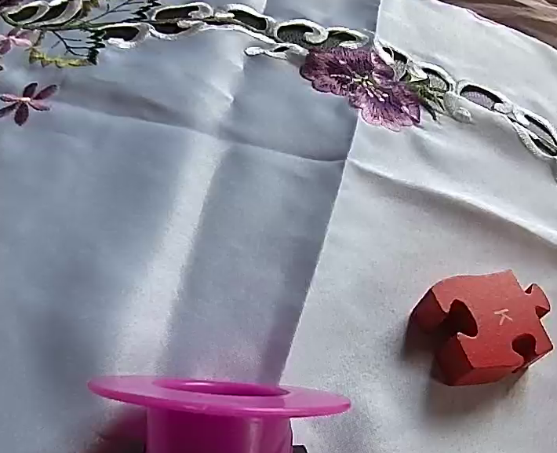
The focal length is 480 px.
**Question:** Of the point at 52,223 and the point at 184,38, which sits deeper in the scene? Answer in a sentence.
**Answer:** The point at 184,38 sits farther back.

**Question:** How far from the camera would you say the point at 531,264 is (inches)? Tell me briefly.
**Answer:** Roughly 6.9 inches from the viewpoint.

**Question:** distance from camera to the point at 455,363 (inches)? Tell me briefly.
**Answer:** Maybe 5.3 inches.

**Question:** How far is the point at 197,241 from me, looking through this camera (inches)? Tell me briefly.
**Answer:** Approximately 6.1 inches.

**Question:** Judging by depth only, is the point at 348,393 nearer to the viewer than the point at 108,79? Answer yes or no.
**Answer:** Yes

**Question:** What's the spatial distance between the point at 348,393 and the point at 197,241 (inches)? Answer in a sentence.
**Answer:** The distance is about 2.6 inches.

